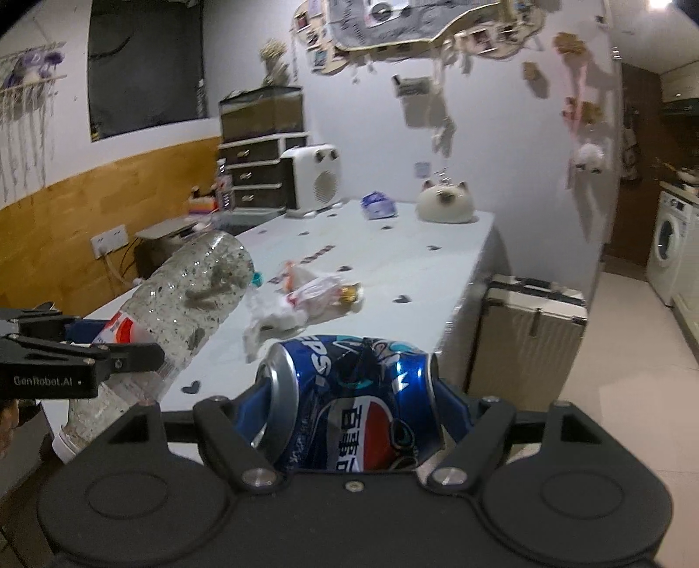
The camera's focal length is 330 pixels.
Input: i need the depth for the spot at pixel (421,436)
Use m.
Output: 0.114 metres
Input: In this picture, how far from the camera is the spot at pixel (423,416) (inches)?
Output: 4.6 inches
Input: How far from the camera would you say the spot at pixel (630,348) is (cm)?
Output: 136.9 centimetres
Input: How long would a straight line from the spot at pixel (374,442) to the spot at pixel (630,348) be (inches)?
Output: 79.4 inches
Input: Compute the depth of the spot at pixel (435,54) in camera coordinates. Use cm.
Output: 81.5 centimetres
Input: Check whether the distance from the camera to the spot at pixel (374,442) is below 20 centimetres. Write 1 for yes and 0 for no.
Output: 1
